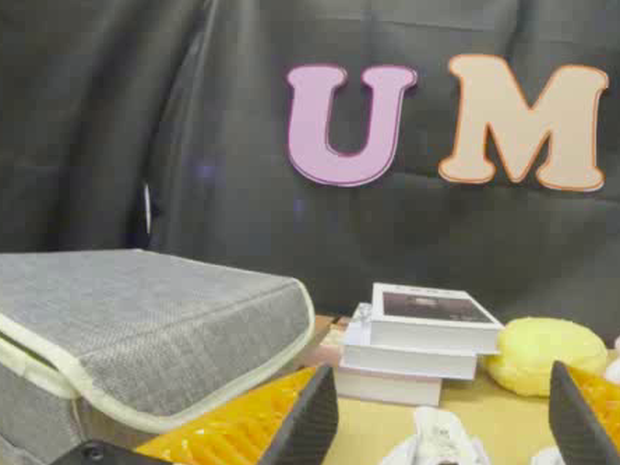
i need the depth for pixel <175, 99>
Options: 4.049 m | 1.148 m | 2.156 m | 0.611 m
1.148 m
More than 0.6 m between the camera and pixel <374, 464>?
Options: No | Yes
No
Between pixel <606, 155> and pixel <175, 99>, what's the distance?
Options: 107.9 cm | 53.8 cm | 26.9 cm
107.9 cm
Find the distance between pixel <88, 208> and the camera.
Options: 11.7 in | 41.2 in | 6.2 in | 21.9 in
41.2 in
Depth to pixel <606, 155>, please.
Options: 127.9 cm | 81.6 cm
81.6 cm
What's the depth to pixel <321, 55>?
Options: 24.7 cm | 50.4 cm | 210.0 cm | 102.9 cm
102.9 cm
